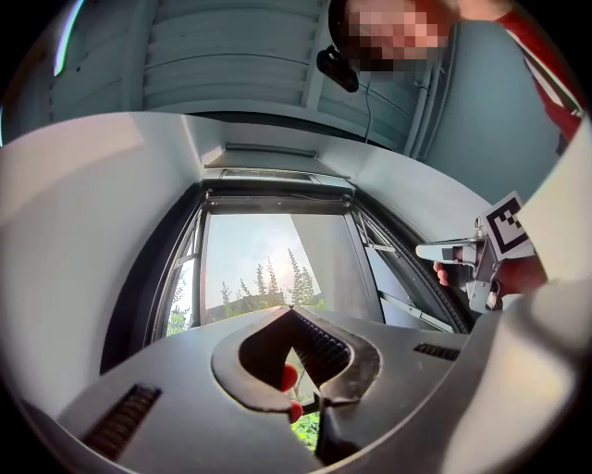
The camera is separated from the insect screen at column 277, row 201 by 56.8 cm.
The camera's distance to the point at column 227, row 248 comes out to 49.0 cm.
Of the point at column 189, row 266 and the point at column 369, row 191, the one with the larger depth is the point at column 369, row 191.
